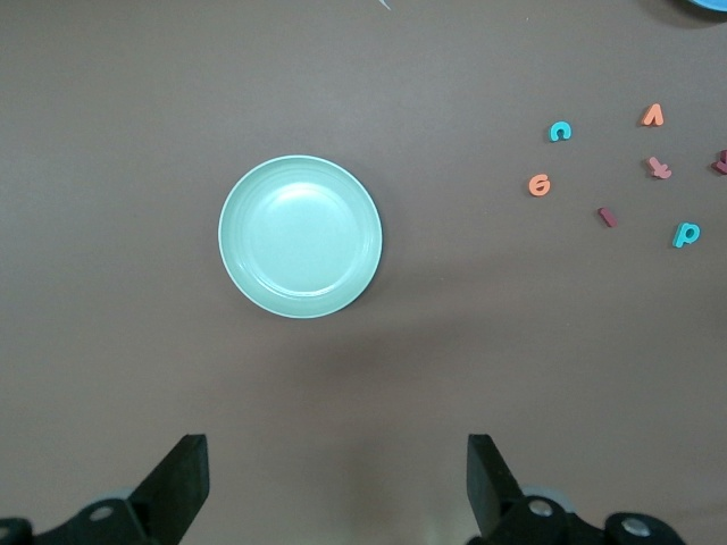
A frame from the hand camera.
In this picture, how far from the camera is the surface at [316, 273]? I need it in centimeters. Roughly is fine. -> Around 56 cm.
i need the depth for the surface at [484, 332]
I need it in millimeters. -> Around 578 mm.
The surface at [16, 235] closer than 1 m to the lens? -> Yes.
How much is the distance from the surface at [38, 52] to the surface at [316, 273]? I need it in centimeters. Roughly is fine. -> Around 41 cm.
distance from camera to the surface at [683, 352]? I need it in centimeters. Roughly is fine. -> Around 58 cm.
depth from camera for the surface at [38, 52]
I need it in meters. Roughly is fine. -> Around 0.51 m.
